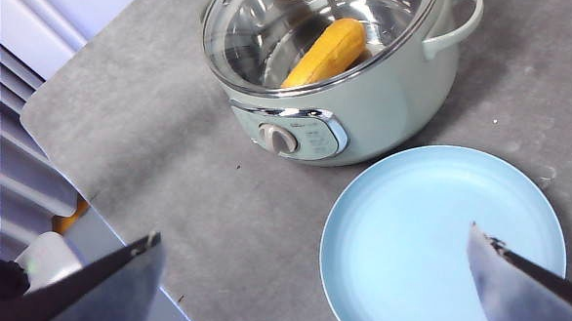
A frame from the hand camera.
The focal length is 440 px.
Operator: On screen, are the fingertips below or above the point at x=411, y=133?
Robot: The fingertips appear below the point at x=411, y=133 in the picture.
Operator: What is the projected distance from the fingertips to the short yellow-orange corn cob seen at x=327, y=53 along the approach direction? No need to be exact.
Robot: 346 mm in the pointing direction.
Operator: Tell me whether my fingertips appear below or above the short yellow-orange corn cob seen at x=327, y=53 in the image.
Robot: In the image, the fingertips are below the short yellow-orange corn cob seen at x=327, y=53.
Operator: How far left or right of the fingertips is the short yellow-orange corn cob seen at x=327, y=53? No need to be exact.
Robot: 9 mm right, more or less.
